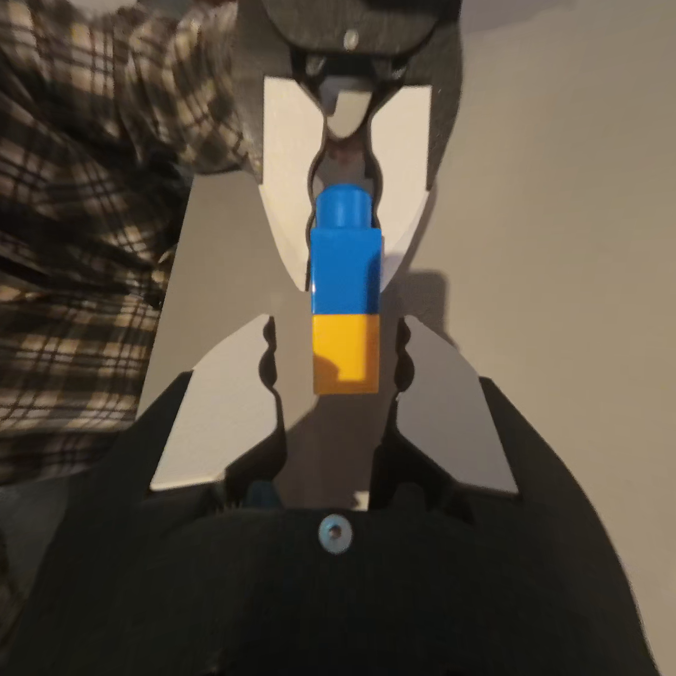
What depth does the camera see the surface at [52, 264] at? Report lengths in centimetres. ~29.6 centimetres
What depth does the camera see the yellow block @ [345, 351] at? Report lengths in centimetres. ~13.2 centimetres
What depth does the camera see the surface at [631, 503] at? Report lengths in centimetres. ~20.4 centimetres
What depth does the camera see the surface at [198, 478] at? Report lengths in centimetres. ~6.1 centimetres
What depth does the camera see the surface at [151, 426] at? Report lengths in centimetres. ~7.2 centimetres
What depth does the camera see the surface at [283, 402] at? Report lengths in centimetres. ~28.2 centimetres
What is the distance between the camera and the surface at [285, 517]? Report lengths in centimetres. ~5.1 centimetres
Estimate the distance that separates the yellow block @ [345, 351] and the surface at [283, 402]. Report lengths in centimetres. ~17.0 centimetres
